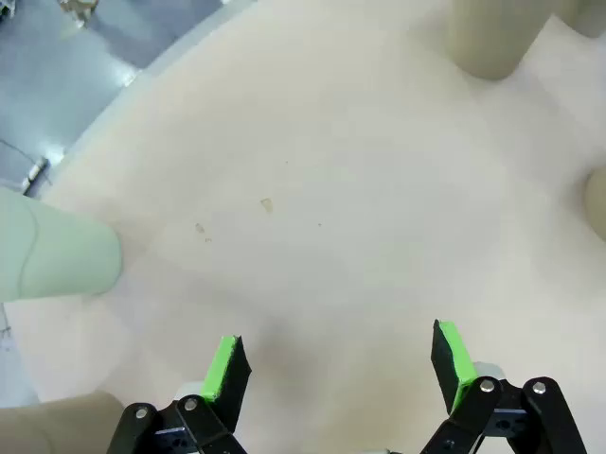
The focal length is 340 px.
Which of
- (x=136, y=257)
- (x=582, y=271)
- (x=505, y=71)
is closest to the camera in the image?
(x=582, y=271)

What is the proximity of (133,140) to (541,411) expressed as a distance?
341 mm

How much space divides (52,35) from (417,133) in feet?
8.438

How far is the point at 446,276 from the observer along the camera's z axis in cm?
21.6

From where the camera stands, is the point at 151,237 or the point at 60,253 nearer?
the point at 60,253

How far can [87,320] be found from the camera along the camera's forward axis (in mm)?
269

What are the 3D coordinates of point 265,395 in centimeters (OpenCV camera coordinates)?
(-2.8, 11.6, 22.7)

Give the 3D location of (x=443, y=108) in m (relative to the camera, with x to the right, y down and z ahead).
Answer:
(0.104, -0.095, 0.233)

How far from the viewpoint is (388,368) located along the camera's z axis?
214 millimetres

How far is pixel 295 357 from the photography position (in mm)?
228

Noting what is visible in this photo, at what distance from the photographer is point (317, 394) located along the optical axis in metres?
0.221

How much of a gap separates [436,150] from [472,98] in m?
0.056

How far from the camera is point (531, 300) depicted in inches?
7.88

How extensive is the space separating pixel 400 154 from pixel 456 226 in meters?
0.064

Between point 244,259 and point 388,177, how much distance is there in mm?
118

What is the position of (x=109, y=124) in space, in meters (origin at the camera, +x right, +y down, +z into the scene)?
(-0.199, -0.112, 0.299)

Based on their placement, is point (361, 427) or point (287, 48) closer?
point (361, 427)

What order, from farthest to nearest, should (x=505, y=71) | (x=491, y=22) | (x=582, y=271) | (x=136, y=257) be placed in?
(x=136, y=257) > (x=505, y=71) > (x=582, y=271) > (x=491, y=22)

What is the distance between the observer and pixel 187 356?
0.243 meters

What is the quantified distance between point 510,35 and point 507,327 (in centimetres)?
20.0

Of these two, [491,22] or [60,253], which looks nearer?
[491,22]

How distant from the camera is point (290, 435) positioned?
21.9cm

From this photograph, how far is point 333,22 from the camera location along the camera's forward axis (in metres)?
0.263
